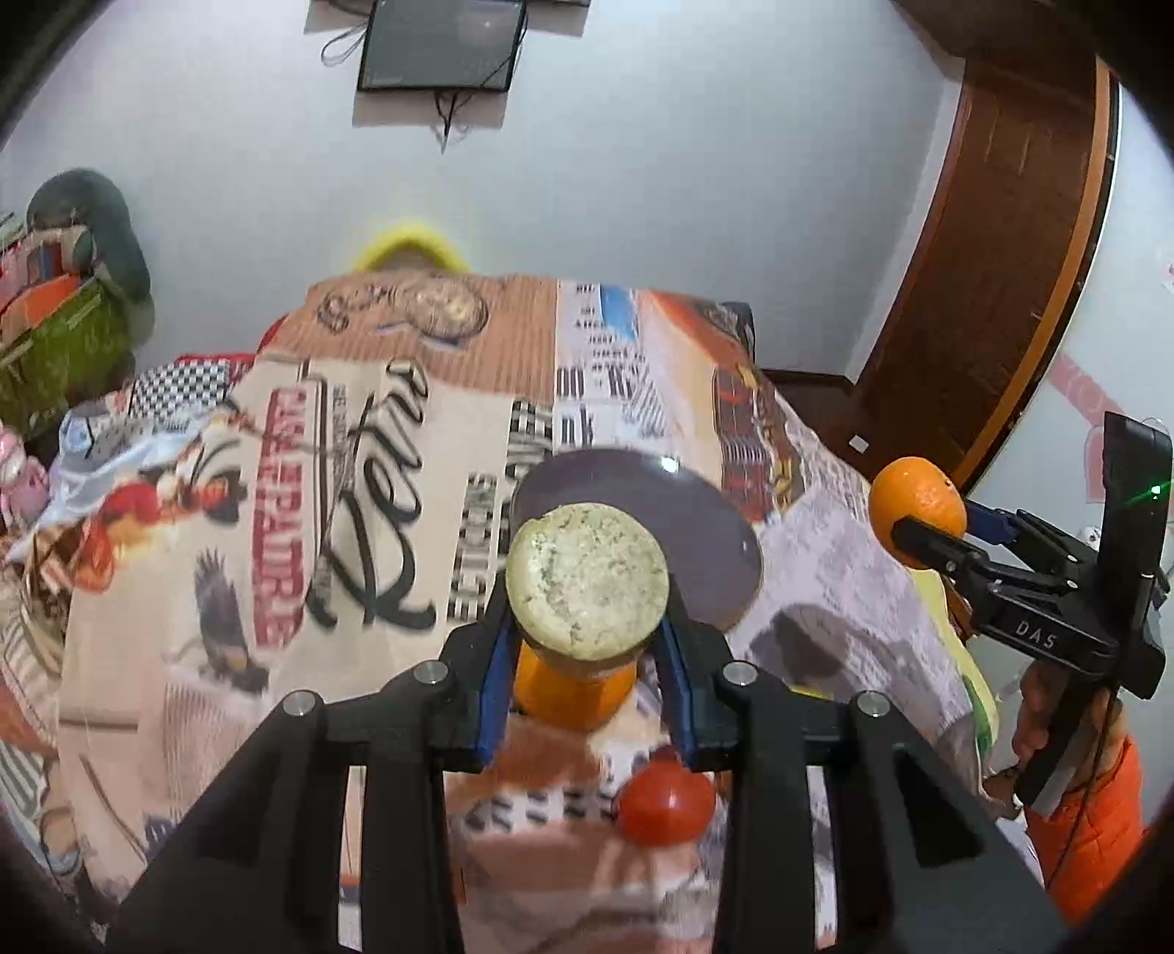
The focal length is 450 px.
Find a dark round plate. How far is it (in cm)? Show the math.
Location: (706, 541)
Edges: (538, 466), (761, 577)
Size in pixels = √((761 − 538)² + (577 − 466)²) = 249 px
Actual size ≈ 19.3 cm
Depth = focal length × actual size ÷ size in pixels = 450 × 19.3 ÷ 249 = 34.9 cm
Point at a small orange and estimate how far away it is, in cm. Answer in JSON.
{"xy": [910, 488], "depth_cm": 18.4}
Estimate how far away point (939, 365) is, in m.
1.540
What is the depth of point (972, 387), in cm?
138.7
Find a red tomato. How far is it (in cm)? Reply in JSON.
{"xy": [666, 803], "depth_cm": 16.3}
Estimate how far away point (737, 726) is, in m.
0.066
